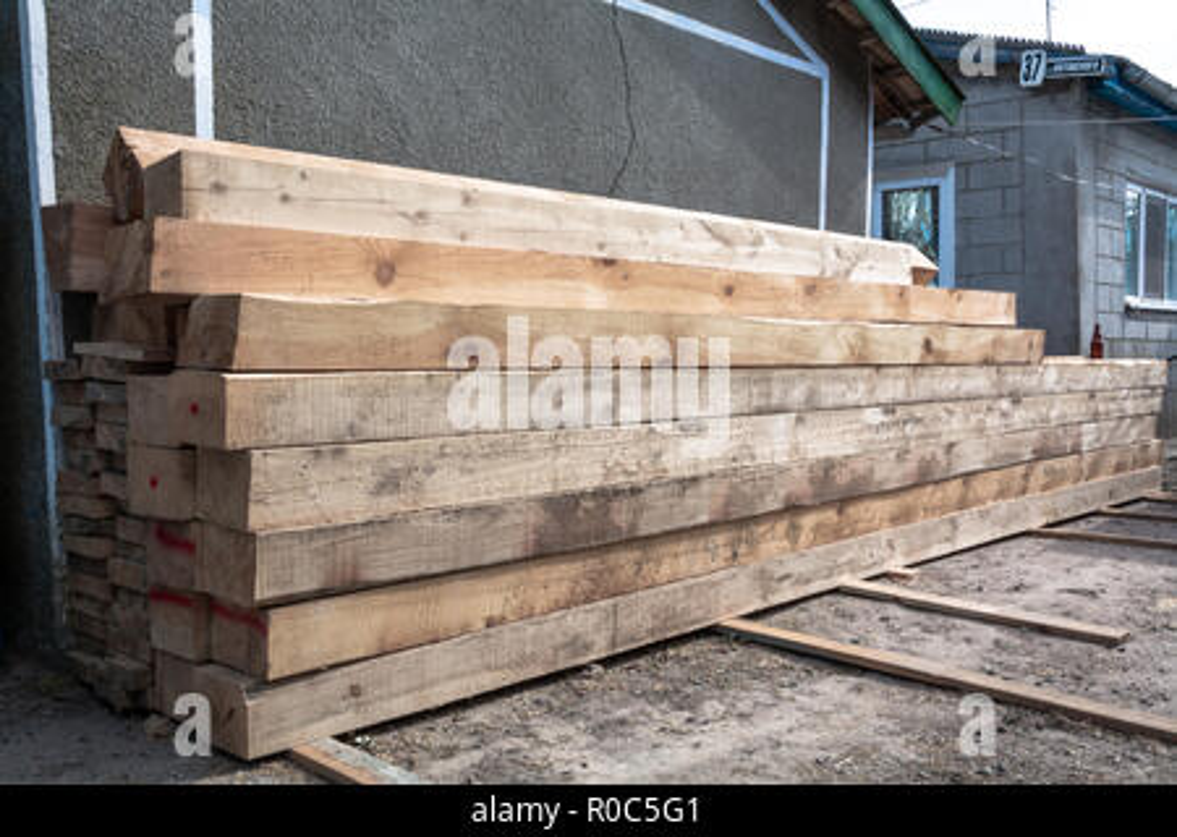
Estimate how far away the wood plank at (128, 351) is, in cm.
306.6
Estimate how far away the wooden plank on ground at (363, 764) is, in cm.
267.6
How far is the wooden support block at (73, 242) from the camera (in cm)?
332.8
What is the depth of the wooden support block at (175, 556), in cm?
296.0
